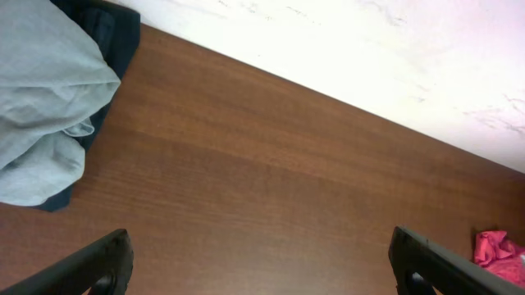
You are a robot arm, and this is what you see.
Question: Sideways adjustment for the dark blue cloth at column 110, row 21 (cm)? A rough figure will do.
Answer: 18 cm to the left

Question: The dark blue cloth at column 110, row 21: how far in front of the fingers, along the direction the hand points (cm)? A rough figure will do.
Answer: approx. 27 cm

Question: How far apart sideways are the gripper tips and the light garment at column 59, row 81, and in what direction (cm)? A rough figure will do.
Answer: 20 cm to the left

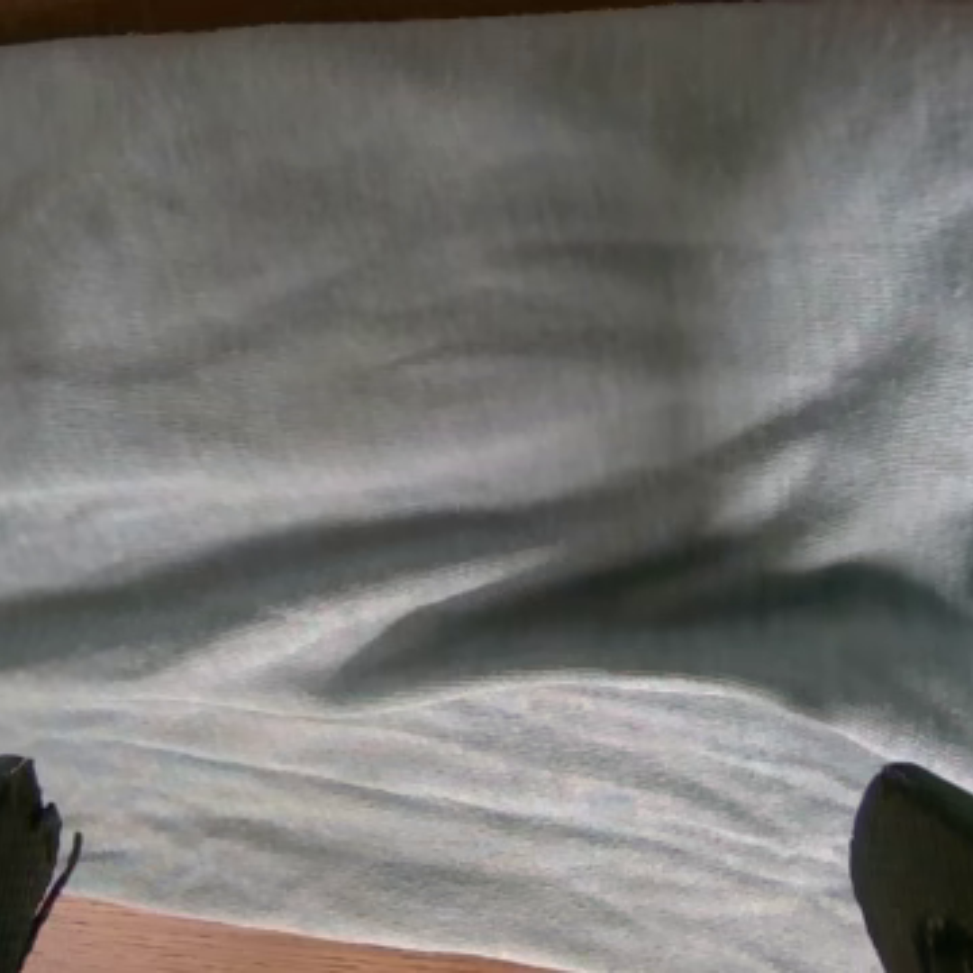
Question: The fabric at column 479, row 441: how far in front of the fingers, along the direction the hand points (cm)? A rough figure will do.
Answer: approx. 6 cm

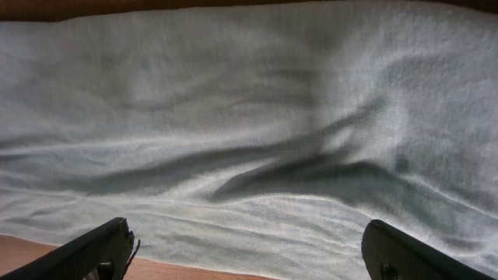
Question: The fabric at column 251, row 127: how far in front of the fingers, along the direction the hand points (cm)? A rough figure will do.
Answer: approx. 6 cm

